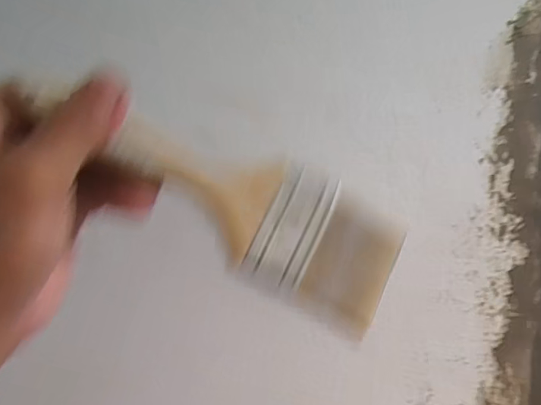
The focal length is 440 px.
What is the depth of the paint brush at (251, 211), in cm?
22.1
